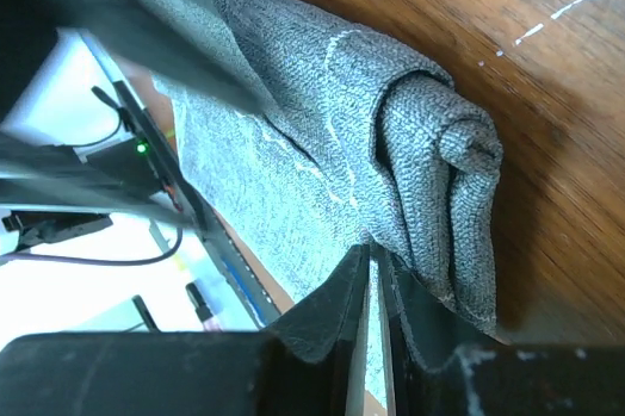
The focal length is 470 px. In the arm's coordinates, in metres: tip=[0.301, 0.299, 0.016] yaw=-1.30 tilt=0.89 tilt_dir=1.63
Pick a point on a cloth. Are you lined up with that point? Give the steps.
Cloth: pixel (364, 150)
Where the gripper would land if it went straight down: (398, 238)
Error right in the picture: about 0.009 m, ignoring height (the point only appears left of the landing spot because of the viewpoint)
Error up in the picture: about 0.048 m
Picture right, in the arm's axes = (cos(yaw), sin(yaw)) = (cos(-1.30), sin(-1.30)) = (0.267, -0.964)
Picture up, in the arm's axes = (-sin(yaw), cos(yaw)) = (0.964, 0.267)
Move = error right * picture right + error up * picture up = 0.009 * (0.267, -0.964) + 0.048 * (0.964, 0.267) = (0.049, 0.004) m
Goal = tip + move = (0.301, 0.299) + (0.049, 0.004) = (0.350, 0.303) m
Distance to move = sqrt(0.049^2 + 0.004^2) = 0.049 m
Lined up (within 0.02 m)? 0.049 >= 0.02, so no
